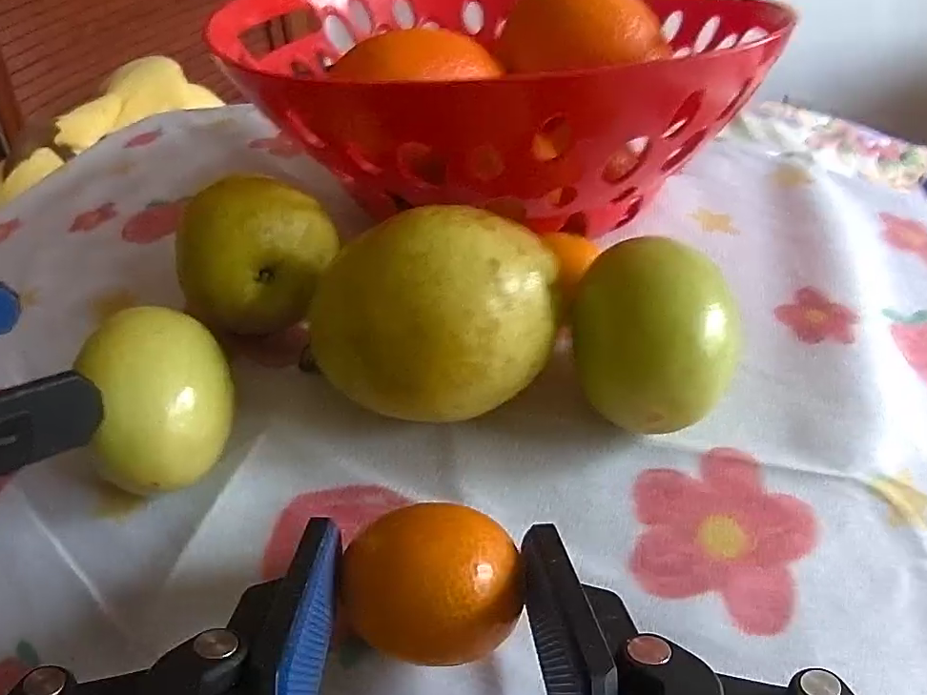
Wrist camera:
Do you know how wide the small orange is, in millimeters? Answer in a sentence.
Answer: I'd put it at 35 mm.
Compute the depth of the small orange in camera coordinates. Report lengths in millimeters. Tell me briefly.
Answer: Depth: 101 mm.
Of the red perforated basket and the green apple, which is a longer way from the camera? Answer in a sentence.
Answer: The red perforated basket, it's more distant.
